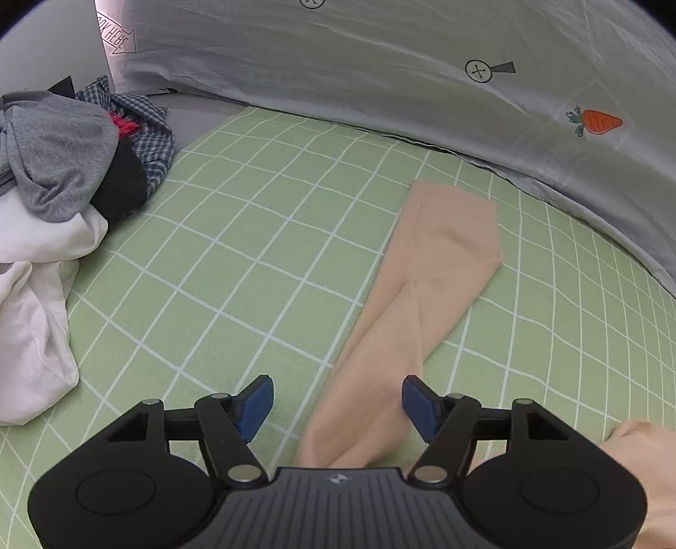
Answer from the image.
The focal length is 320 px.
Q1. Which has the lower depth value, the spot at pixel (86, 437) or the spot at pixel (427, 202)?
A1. The spot at pixel (86, 437).

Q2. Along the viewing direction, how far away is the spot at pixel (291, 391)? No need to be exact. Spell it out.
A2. Eighteen centimetres.

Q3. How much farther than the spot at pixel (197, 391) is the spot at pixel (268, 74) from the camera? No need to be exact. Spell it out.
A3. Fifteen centimetres.

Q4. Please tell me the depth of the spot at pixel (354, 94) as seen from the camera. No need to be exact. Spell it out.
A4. Thirty centimetres.

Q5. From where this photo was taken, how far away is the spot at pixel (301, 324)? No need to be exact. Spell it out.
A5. Twenty centimetres.

